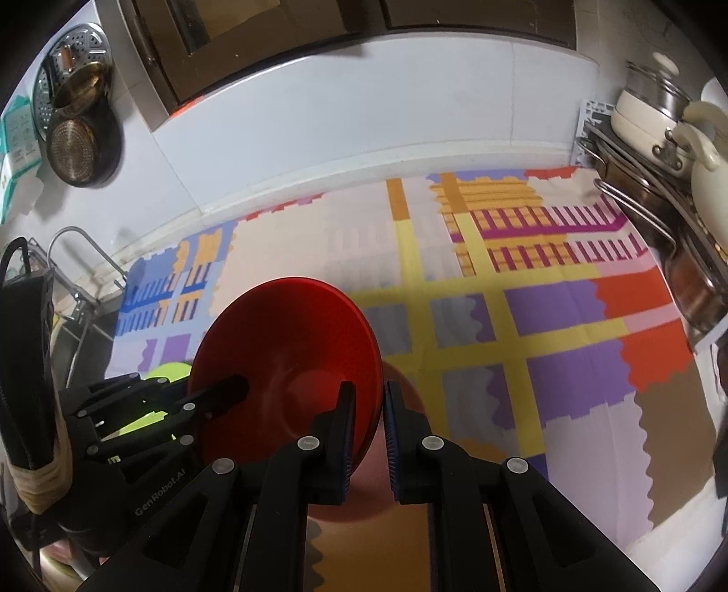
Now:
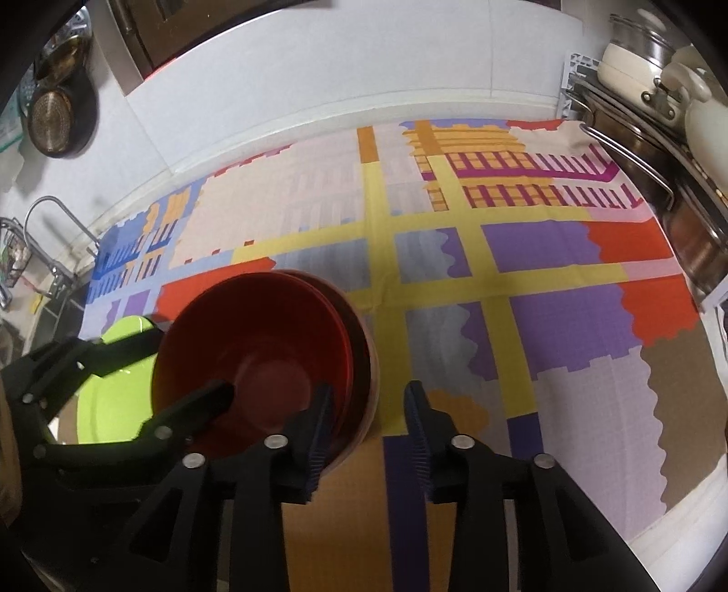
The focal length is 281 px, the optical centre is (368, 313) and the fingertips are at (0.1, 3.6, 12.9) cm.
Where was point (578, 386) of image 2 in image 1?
[580, 431]
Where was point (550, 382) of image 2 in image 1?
[556, 429]
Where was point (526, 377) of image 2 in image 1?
[537, 426]
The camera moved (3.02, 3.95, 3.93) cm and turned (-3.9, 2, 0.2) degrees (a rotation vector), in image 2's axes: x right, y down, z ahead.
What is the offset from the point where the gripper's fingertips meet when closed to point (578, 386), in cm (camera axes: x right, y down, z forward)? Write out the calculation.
In image 1: (580, 431)
Lens distortion: too large to triangulate
Depth by eye ≈ 16.2 cm
Right of the camera ≈ 15.8 cm
Down from the camera ≈ 5.5 cm
From the fingertips = (right, down, depth) - fingertips = (15.8, 5.5, 16.2) - (0.1, 3.6, 12.9) = (15.7, 1.9, 3.3) cm
Is that point where the fingertips would close? no
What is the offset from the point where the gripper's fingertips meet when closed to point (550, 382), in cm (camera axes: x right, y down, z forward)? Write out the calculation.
In image 1: (556, 429)
Lens distortion: too large to triangulate
Depth by eye ≈ 16.9 cm
Right of the camera ≈ 13.3 cm
Down from the camera ≈ 5.0 cm
From the fingertips = (right, down, depth) - fingertips = (13.3, 5.0, 16.9) - (0.1, 3.6, 12.9) = (13.2, 1.4, 4.0) cm
Is that point where the fingertips would close? no
